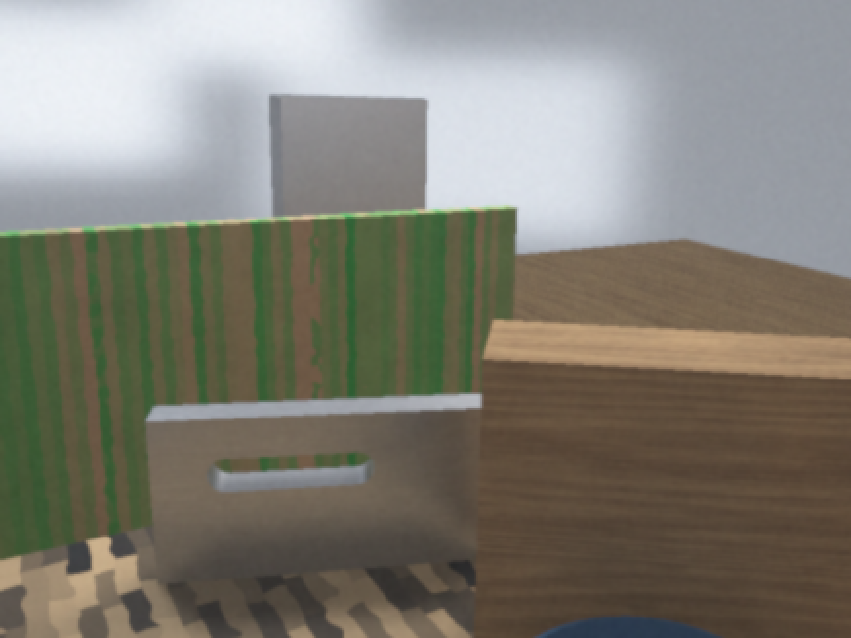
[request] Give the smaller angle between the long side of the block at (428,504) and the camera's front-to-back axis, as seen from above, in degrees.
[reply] about 84°
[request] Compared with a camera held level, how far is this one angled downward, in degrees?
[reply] about 16°
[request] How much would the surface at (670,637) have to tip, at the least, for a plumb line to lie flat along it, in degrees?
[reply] about 12°
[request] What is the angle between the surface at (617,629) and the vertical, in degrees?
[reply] about 11°
